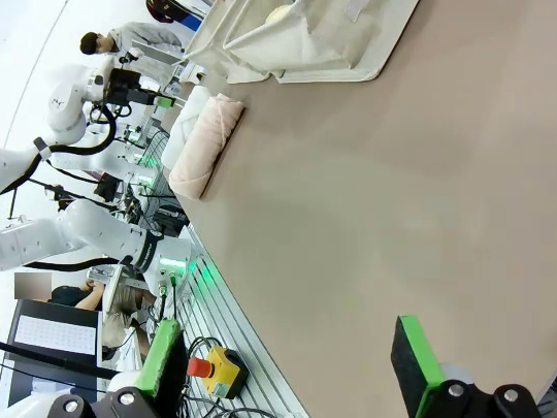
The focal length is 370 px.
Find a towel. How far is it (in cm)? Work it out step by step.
Location: (190, 177)
Endpoints: (180, 195), (227, 98)
Size in pixels = sqrt((227 - 180)^2 + (195 - 98)^2) = 108 px
Actual size: about 21.3 cm
Depth = focal length * actual size / size in pixels = 370 * 21.3 / 108 = 73.0 cm
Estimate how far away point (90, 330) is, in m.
1.216
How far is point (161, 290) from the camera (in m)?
1.050
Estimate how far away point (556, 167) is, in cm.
20.5
